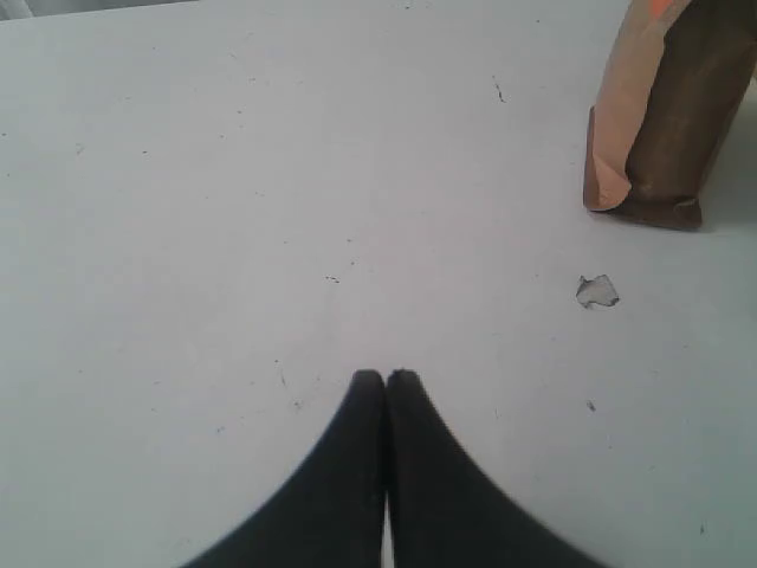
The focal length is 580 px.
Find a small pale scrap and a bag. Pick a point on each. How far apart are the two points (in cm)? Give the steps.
Small pale scrap: at (597, 290), depth ~ 29.6 cm
Bag: at (681, 62), depth ~ 26.6 cm
Gap across the image ~ 10.8 cm
Depth gap = 29.6 - 26.6 = 3.0 cm
Straight-line distance = sqrt(gap across the image**2 + depth gap**2) = sqrt(10.8**2 + 3.0**2) = 11.2 cm
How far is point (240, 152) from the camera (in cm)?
41.3
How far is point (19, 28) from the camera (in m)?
0.60
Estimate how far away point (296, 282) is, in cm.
31.5
